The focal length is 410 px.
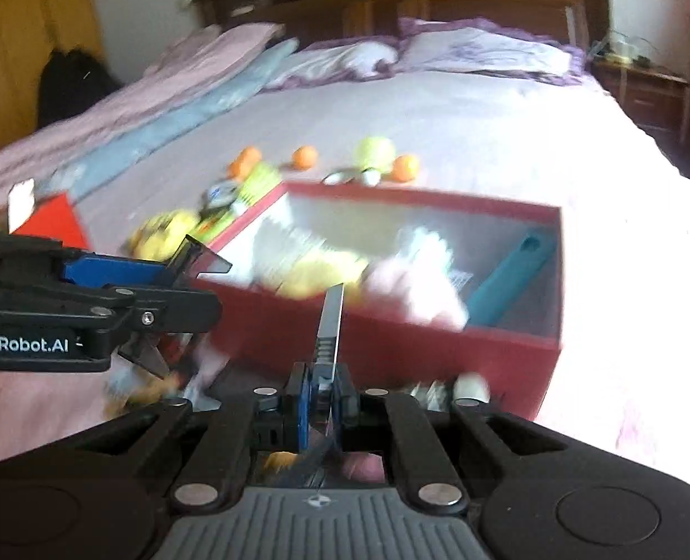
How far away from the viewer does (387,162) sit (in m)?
0.629

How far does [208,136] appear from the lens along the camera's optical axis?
104.8 centimetres

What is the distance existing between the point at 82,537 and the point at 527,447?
0.078m

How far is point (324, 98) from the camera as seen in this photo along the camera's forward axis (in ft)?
3.836

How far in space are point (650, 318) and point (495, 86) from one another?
41.32 inches

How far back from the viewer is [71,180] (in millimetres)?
811

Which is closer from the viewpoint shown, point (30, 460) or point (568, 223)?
point (30, 460)

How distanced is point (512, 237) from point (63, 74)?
105.09 inches

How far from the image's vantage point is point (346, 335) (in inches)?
10.28

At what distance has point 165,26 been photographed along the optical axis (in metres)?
1.983

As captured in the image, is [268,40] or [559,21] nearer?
[559,21]

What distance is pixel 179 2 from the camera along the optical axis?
1865 millimetres

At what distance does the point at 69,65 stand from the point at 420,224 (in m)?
2.623

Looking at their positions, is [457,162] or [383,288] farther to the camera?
[457,162]

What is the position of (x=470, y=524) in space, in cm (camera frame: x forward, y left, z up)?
(5.0, -1.9, -3.5)

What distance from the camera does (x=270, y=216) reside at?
41.1 centimetres

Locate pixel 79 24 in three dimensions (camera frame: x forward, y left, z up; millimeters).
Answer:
(1902, 1697, 1674)
